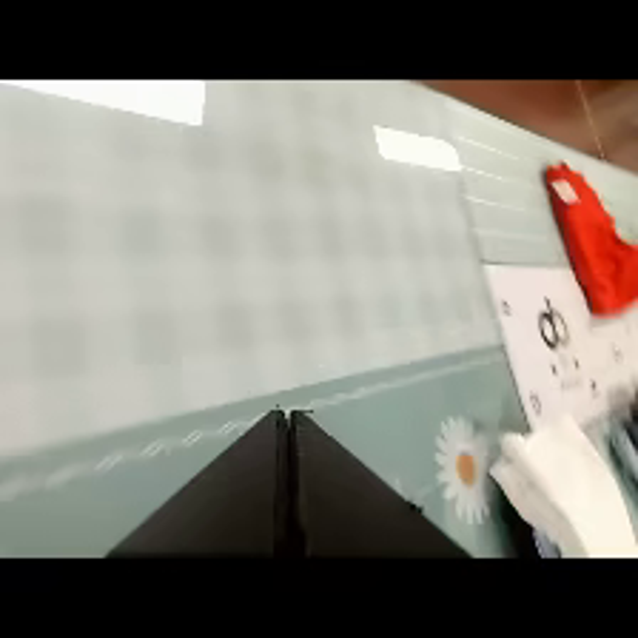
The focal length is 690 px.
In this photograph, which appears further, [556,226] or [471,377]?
[556,226]

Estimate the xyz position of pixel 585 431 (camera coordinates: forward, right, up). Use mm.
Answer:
(1008, 424, -149)

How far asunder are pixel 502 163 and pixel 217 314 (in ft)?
2.30

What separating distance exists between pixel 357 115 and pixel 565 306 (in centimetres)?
51.2

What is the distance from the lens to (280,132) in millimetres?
689

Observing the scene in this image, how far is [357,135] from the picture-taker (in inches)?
31.30

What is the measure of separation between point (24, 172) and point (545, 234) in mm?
892

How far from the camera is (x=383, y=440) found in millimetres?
668

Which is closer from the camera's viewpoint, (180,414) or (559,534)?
(180,414)

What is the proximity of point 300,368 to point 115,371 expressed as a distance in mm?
188

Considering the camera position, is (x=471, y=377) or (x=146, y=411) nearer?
(x=146, y=411)

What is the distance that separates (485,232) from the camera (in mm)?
967

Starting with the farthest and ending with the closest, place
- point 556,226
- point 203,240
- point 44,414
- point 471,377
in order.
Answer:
point 556,226
point 471,377
point 203,240
point 44,414

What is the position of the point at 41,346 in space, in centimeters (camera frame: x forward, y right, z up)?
(44.2, -16.5, -1.0)

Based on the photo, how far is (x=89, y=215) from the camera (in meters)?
0.49

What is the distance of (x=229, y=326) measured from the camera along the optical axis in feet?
1.85

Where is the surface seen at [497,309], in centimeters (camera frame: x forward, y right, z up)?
(92.4, 26.9, 2.9)

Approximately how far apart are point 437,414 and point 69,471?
43.2cm

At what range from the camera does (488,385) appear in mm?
845

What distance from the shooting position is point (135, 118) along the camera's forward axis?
550mm

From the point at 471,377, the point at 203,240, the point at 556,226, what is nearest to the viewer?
the point at 203,240

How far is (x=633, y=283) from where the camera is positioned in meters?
1.23

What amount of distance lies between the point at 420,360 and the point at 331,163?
23.5 cm
